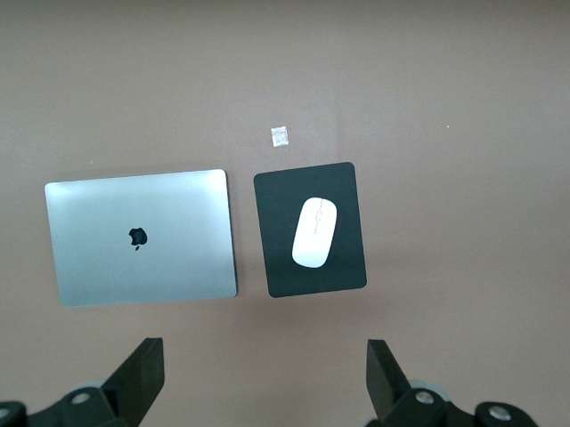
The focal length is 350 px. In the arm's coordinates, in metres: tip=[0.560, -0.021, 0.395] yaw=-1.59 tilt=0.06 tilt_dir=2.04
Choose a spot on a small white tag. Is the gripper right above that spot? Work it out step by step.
Small white tag: at (280, 135)
Spot straight below the gripper: (295, 226)
Offset right in the picture ≈ -0.021 m
Offset up in the picture ≈ 0.148 m
Picture right, in the arm's axes = (cos(yaw), sin(yaw)) = (cos(-1.59), sin(-1.59)) = (-0.019, -1.000)
Picture up, in the arm's axes = (-sin(yaw), cos(yaw)) = (1.000, -0.019)
Move = offset right × picture right + offset up × picture up = -0.021 × (-0.019, -1.000) + 0.148 × (1.000, -0.019) = (0.148, 0.018) m
Target = tip + move = (0.560, -0.021) + (0.148, 0.018) = (0.708, -0.003) m
Distance to move = √(0.148² + 0.018²) = 0.149 m
Lined up (within 0.02 m)? 0.149 ≥ 0.02, so no
